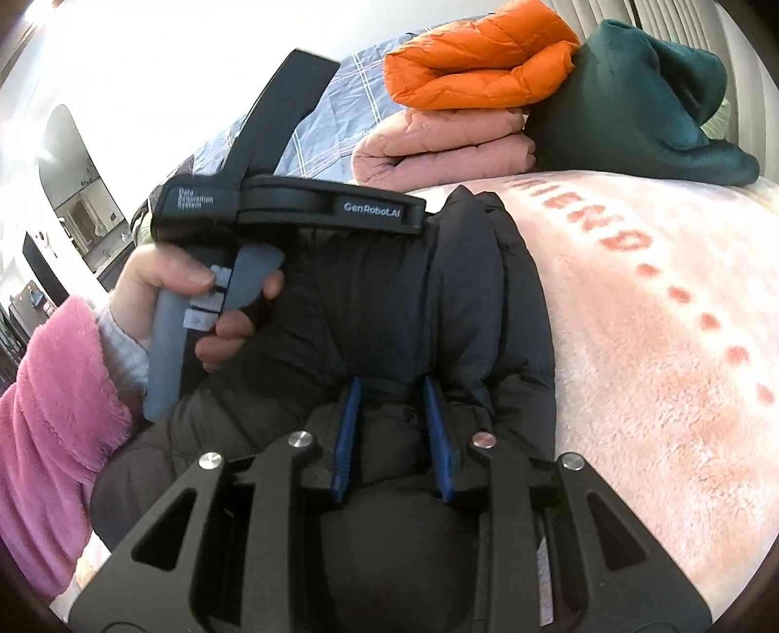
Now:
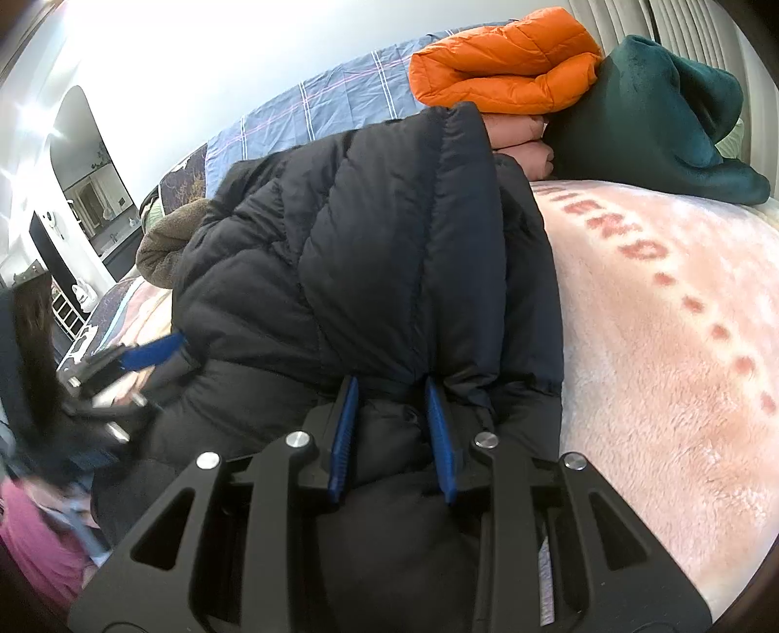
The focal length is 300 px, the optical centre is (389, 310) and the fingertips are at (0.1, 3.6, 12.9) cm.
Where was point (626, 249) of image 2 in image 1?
[608, 241]
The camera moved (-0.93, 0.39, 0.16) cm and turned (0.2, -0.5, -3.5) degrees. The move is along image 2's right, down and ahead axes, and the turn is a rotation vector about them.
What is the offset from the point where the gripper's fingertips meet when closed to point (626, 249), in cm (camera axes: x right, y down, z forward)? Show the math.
Match in image 1: (608, 241)
Lens distortion: too large to triangulate
Estimated depth: about 12.5 cm
Right of the camera: about 13.2 cm
Down from the camera: about -3.4 cm
From the fingertips = (right, down, depth) - fingertips = (13.2, -3.4, 12.5) - (0.1, 3.6, 12.9) = (13.1, -7.0, -0.4) cm
Between the fingers? no
